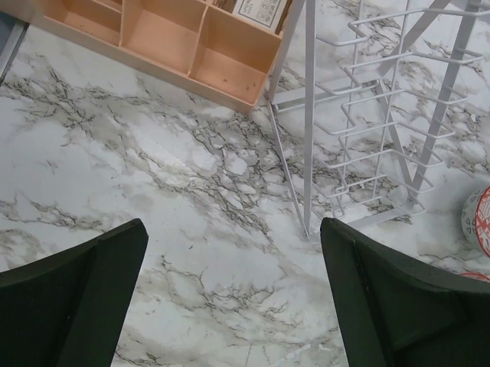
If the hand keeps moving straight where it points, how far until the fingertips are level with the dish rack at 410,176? It's 19.8 centimetres.
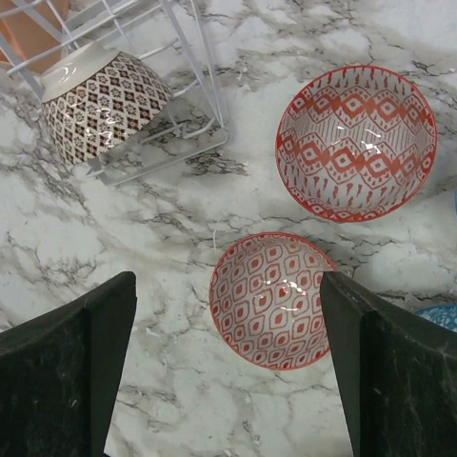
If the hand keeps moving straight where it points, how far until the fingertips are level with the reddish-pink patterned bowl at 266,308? It's 9.1 centimetres.
